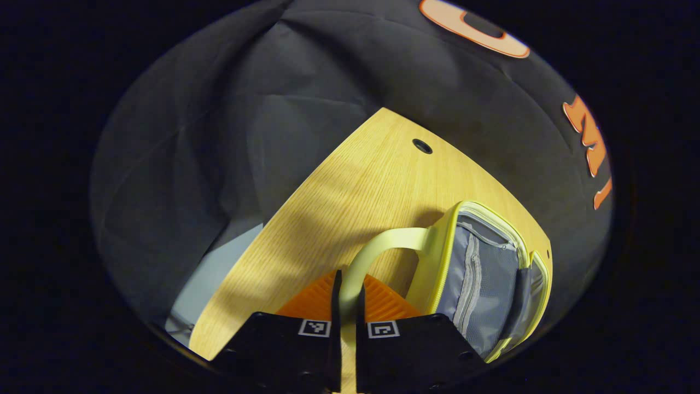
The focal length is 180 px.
Q: Point to the wooden table.
A: (350,186)
Q: Depth to the spot at (313,157), please.
A: 61.1 cm
Q: If I'm looking through this camera, how far away is the spot at (220,231)?
A: 66.2 cm
